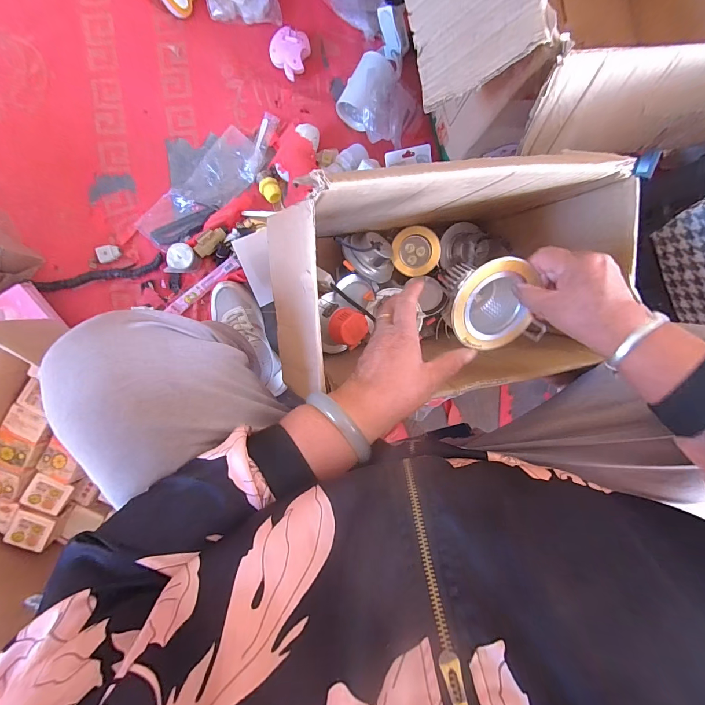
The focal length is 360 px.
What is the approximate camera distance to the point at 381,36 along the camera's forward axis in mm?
697

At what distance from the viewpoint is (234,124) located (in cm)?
69.2

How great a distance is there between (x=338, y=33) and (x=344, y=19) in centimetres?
2.5

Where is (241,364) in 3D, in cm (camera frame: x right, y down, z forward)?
(-11.7, 1.3, 37.3)

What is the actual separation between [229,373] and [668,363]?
37.1 cm

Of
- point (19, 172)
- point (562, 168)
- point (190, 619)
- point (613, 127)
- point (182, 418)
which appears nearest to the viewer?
point (190, 619)

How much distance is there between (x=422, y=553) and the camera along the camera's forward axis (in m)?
0.188

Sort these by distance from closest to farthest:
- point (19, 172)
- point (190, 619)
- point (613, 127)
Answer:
1. point (190, 619)
2. point (613, 127)
3. point (19, 172)

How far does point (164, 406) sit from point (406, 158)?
0.636 m

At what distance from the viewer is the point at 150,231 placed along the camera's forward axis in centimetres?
69.0

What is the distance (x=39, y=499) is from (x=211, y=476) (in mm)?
456

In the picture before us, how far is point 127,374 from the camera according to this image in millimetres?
265

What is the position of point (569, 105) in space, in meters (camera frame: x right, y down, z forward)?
(0.271, -0.308, 0.445)

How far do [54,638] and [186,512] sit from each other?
0.085 metres

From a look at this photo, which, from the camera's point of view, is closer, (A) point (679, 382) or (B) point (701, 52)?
(A) point (679, 382)

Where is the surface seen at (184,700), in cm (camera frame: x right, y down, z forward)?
(-7.8, 16.1, 16.5)

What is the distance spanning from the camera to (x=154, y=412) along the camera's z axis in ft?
0.895

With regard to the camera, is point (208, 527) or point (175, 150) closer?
point (208, 527)

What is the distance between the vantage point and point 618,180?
0.387m

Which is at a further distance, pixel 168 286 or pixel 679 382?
pixel 168 286

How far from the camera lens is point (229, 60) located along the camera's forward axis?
68.7cm

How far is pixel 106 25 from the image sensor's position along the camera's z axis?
66.9 centimetres

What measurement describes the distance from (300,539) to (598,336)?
28.7 cm
